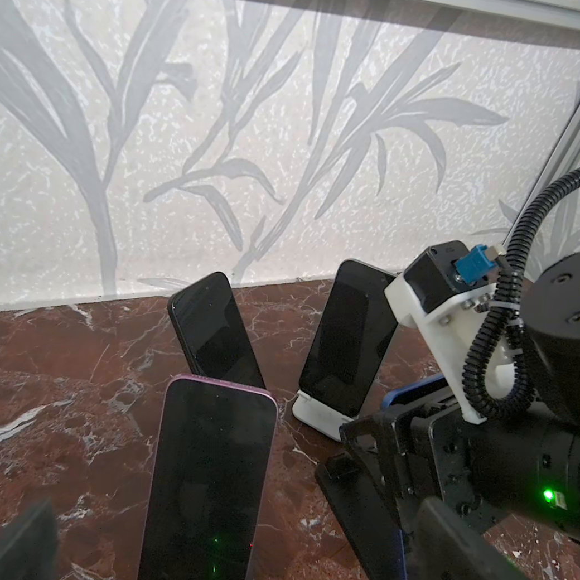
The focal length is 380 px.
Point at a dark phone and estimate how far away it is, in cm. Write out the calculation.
Position in the image: (356, 328)
Edge pixels: (329, 406), (377, 269)
Size in the image = sqrt((377 - 329)^2 + (406 - 269)^2) = 145 px
True size ≈ 14.4 cm
Distance from the camera = focal length * true size / size in the image = 380 * 14.4 / 145 = 37.7 cm
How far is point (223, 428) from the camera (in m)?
0.230
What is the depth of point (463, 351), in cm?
21.3
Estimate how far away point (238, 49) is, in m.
0.455
